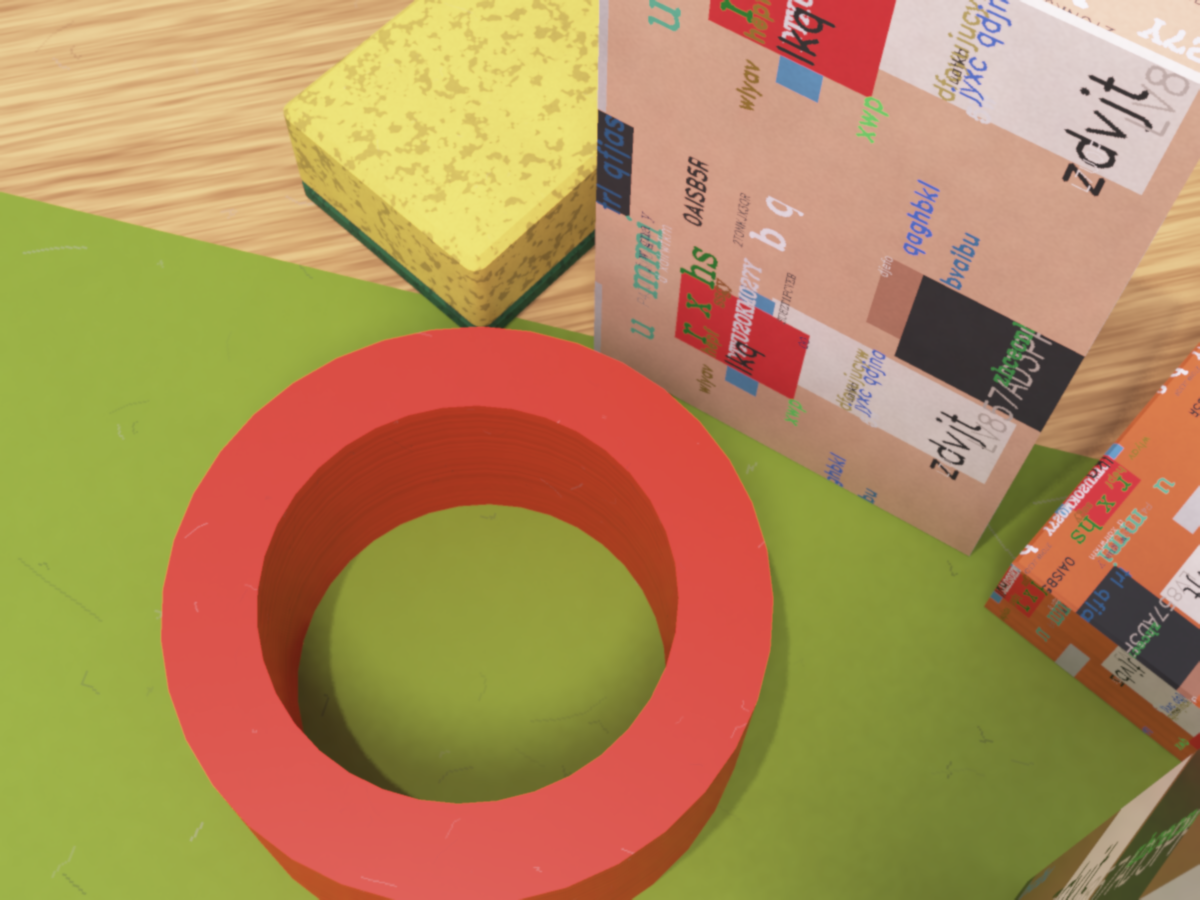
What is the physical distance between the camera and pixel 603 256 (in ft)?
1.11

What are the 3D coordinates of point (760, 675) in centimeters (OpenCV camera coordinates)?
(2.8, 4.0, 29.5)

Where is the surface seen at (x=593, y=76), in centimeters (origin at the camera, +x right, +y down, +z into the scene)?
(-0.1, -8.2, 36.7)

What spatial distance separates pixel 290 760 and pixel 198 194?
0.16 metres

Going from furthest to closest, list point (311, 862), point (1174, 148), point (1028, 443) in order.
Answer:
1. point (1028, 443)
2. point (311, 862)
3. point (1174, 148)

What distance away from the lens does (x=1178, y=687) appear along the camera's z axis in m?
0.32

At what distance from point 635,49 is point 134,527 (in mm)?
158

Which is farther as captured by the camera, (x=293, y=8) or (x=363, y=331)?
(x=293, y=8)

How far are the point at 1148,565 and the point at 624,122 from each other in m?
0.14

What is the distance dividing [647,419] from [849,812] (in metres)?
0.09

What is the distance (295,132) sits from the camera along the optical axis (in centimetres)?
36.6

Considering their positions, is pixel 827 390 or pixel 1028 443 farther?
pixel 827 390

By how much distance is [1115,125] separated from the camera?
0.23m

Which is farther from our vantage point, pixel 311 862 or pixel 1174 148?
pixel 311 862

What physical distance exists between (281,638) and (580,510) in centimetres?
6.7

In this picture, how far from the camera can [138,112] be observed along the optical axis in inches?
15.89

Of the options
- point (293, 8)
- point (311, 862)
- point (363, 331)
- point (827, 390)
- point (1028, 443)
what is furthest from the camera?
point (293, 8)

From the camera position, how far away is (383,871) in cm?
28.0

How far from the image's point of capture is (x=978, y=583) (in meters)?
0.35

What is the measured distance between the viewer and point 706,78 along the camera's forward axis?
0.884 ft

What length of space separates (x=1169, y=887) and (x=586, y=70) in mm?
239

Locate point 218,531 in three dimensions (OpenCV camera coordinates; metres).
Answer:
(-0.070, 0.015, 0.306)

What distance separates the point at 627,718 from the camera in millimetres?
341
